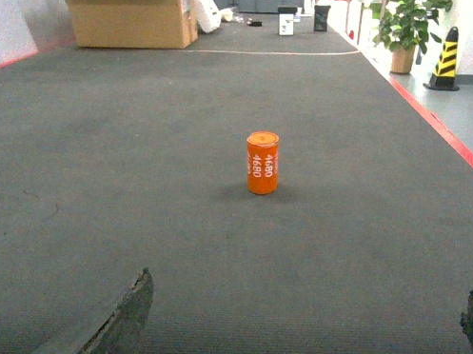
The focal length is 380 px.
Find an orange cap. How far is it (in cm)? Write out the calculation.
Position in the image: (263, 162)
Edges: (263, 131), (263, 194)
Apparent size = 194 - 131 = 63 px
Actual size: about 9.0 cm
Distance = focal length * actual size / apparent size = 380 * 9.0 / 63 = 54.3 cm
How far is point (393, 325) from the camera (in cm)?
36.1
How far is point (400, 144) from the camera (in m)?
0.738
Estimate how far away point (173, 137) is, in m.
0.753
